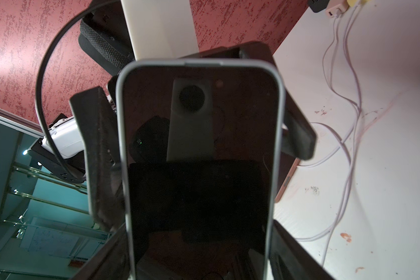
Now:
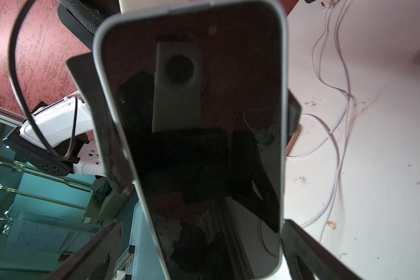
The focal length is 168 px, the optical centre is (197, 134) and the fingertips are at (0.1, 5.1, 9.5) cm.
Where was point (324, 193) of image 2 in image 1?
[337, 204]
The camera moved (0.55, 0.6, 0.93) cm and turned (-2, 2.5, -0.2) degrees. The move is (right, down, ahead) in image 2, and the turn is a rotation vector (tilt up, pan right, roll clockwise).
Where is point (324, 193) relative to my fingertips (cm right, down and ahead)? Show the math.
Match in image 1: (337, 204)
Lens distortion: small
Corrected for the turn = (337, 204) rotated by (2, -2.5, 0.2) degrees = (323, 195)
Shift in y = 195 − 193 = 2 px, too small to triangulate
Depth by eye ≈ 26.7 cm
Right of the camera ≈ 20.3 cm
Down from the camera ≈ 8.7 cm
Offset = (right, down, depth) − fingertips = (20.3, 8.7, 26.7) − (0.1, 5.1, 9.5) = (20.2, 3.6, 17.2) cm
Between the fingers? no
